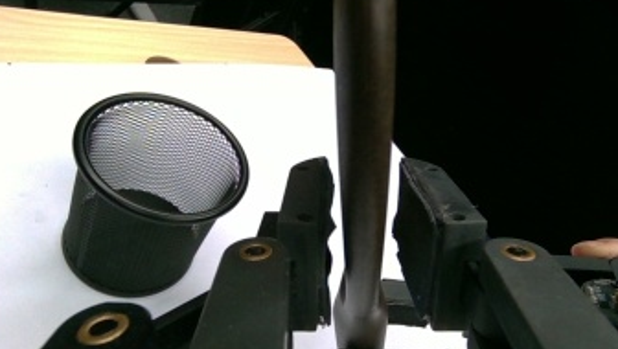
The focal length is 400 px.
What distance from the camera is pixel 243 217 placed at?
0.343 m

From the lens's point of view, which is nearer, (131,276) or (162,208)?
(131,276)

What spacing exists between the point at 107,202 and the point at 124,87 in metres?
0.207

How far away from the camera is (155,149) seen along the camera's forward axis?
0.266 meters

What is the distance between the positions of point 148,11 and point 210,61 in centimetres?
116.6

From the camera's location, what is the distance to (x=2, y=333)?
217mm

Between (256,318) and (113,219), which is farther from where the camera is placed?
(113,219)

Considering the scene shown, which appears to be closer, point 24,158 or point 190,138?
point 190,138

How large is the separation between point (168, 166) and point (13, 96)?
0.138 metres

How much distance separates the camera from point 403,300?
0.147 meters

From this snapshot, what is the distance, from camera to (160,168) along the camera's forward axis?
0.279 metres

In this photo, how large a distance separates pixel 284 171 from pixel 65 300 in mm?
217

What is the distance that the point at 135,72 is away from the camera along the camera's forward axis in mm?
390

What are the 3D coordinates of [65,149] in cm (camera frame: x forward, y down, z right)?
(30.4, -1.8, -17.8)

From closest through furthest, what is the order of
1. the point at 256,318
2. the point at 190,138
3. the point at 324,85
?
the point at 256,318
the point at 190,138
the point at 324,85

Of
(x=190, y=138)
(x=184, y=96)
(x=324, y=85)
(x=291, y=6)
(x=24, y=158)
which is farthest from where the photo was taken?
(x=291, y=6)

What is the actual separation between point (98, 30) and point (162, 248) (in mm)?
316

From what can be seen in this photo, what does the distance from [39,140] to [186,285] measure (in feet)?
0.490

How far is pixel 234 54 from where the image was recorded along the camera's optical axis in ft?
1.749

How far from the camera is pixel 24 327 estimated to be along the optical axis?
223 millimetres

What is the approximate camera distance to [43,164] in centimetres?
28.8

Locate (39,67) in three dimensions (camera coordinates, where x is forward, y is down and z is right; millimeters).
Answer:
(342, -87, -218)

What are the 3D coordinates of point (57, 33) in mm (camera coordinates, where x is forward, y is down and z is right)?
(405, -135, -240)
